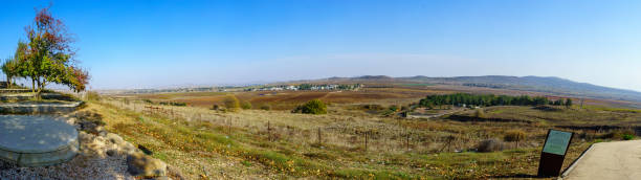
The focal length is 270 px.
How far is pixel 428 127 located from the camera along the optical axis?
3875 cm

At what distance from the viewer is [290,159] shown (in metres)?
14.1

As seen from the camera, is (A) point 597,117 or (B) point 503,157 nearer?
(B) point 503,157

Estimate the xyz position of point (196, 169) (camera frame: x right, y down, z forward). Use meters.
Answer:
(-4.87, 3.10, 10.70)

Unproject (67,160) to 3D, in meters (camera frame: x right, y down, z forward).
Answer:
(-7.39, 2.07, 7.96)

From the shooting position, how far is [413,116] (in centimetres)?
6525

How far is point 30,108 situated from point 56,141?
314 inches

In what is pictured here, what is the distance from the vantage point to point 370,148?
21281 millimetres

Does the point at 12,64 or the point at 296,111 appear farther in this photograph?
the point at 296,111

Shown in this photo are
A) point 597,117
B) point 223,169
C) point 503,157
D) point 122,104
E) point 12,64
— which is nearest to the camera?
point 223,169

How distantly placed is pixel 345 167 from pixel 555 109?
79.3m

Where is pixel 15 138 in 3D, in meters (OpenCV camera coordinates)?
(-8.32, 1.33, 7.42)

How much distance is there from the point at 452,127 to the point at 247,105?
152 feet

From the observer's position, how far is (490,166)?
13305mm

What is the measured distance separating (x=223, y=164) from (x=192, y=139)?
15.9ft

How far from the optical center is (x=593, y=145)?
52.5ft

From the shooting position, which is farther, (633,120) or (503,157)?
(633,120)

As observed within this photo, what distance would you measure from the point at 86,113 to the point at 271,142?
11.1m

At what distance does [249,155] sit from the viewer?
14445mm

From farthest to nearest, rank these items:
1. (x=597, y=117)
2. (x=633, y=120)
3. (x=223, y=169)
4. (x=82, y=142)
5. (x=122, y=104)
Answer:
(x=597, y=117)
(x=633, y=120)
(x=122, y=104)
(x=223, y=169)
(x=82, y=142)

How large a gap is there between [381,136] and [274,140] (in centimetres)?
1221

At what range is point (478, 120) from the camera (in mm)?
54312

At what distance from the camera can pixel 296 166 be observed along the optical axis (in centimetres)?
1301
